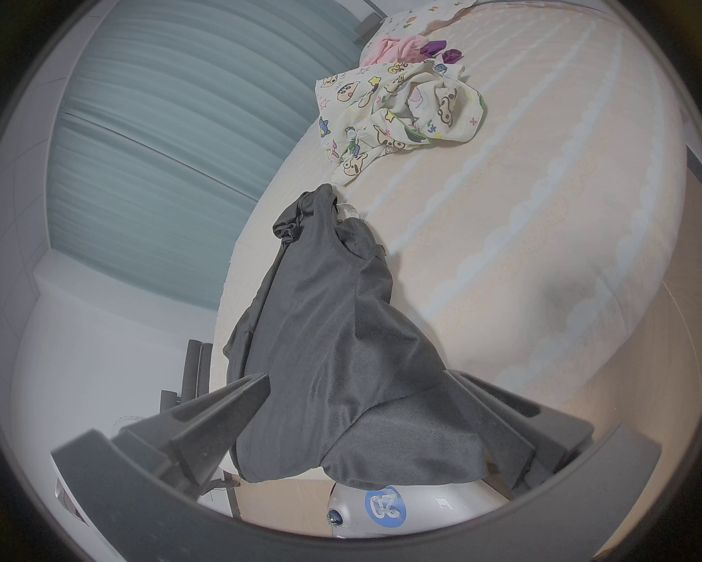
Measured from the camera, the spot at <199, 338> is 1.856 metres away.
Between the spot at <506, 340> and the spot at <451, 304>, the greater distance from the camera belongs to the spot at <451, 304>.
The depth of the spot at <189, 384> is 1.437 metres.
Of the pair the spot at <264, 289> and the spot at <281, 428>, the one farther out is the spot at <264, 289>.
The range from the camera to the spot at <328, 168> is 0.405 metres.
Between the spot at <189, 384> and the spot at <451, 304>, the distance is 2.413 metres.
The segment joining the spot at <264, 289> and the spot at <328, 168> has a length of 0.317 metres.
